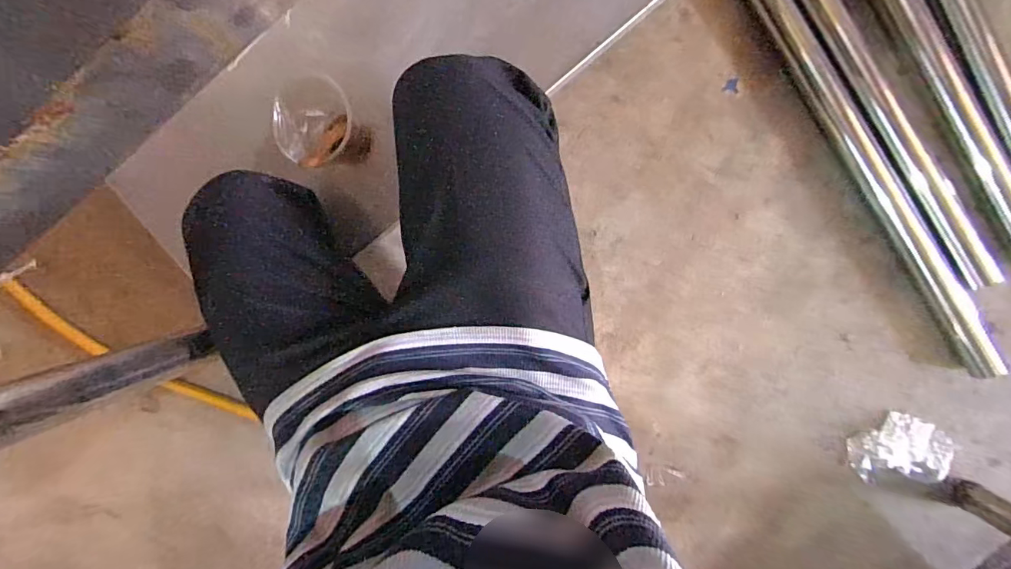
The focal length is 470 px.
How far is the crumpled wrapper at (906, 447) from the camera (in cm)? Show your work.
Endpoints: (845, 446), (954, 448)
True size ≈ 18.3 cm
Size in the image = √((954 − 845)² + (448 − 446)²) = 109 px
Distance = focal length × true size / size in the image = 470 × 18.3 / 109 = 78.9 cm
